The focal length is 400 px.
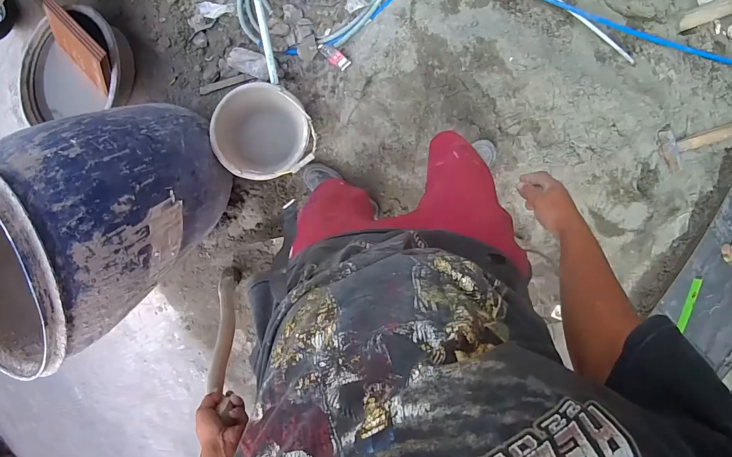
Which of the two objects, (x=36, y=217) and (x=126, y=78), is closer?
(x=36, y=217)

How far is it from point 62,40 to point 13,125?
0.63m

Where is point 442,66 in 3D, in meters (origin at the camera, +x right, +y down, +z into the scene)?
(0.231, -0.488, 1.121)

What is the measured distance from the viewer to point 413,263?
34.8cm

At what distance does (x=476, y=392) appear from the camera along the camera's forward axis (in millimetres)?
211

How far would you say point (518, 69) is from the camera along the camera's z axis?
105.7cm

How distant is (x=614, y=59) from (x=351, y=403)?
135.0cm

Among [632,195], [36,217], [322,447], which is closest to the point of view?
[322,447]

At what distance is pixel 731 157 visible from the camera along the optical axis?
1.12 metres

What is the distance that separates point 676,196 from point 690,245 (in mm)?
207

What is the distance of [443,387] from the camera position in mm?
219

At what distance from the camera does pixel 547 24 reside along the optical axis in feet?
3.51

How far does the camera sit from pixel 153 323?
1.64m

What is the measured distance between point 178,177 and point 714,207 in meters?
1.88

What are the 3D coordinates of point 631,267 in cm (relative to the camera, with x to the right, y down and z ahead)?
(101.4, 13.5, 128.0)

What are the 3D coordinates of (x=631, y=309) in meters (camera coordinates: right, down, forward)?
(0.300, 0.088, 0.374)

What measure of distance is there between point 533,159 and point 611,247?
1.447ft

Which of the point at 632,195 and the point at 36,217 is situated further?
the point at 632,195

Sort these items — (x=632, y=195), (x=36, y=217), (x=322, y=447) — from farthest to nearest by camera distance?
(x=632, y=195) > (x=36, y=217) > (x=322, y=447)

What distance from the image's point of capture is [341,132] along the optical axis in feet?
4.13

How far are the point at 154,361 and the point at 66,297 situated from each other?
1.43m

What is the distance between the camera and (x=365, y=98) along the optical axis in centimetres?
120.9
